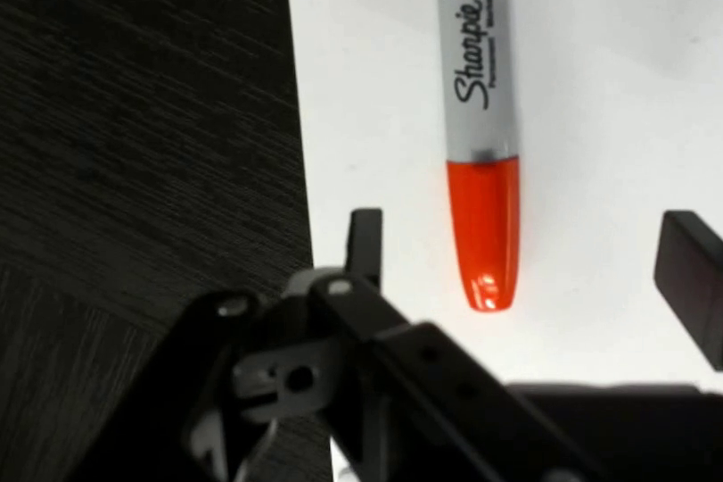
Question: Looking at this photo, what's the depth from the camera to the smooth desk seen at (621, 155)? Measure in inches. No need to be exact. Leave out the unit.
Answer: 8

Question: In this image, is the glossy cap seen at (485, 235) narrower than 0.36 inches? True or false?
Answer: false

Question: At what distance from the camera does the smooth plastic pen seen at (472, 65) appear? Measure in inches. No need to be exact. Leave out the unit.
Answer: 8

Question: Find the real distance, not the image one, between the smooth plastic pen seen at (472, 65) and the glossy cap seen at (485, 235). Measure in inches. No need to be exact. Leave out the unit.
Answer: 2

